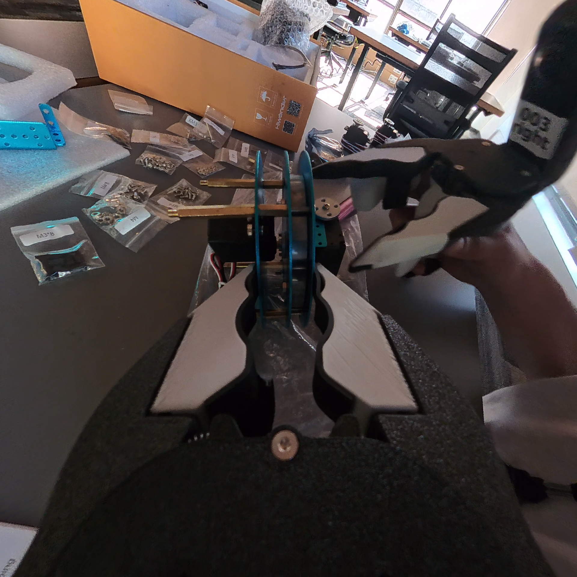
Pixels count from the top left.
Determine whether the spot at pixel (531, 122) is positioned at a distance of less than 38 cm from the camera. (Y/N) Y
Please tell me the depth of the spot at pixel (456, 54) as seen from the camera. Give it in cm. 149.4 cm
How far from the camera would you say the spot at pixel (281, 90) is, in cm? 32.0 cm
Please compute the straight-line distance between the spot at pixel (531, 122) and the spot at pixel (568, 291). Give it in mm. 2081 mm
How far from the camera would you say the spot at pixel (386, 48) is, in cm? 166.8 cm
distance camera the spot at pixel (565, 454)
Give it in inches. 6.9 in
